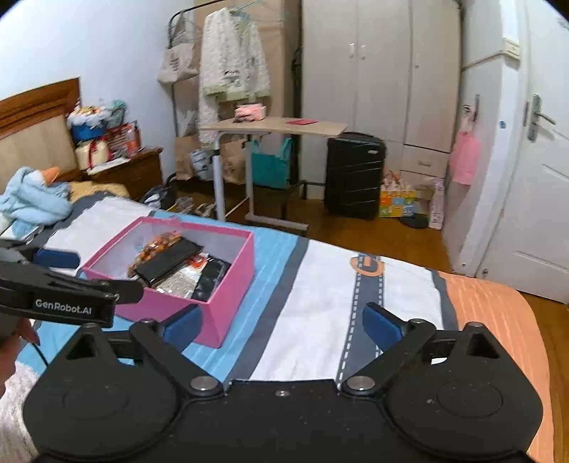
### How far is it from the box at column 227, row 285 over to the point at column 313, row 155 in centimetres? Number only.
154.6

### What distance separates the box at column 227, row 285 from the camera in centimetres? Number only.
40.3

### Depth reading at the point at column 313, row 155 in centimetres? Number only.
175.6

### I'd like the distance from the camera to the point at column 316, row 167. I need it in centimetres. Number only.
180.2

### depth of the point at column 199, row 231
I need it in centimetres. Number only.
53.9

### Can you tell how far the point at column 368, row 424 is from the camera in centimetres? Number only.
4.3

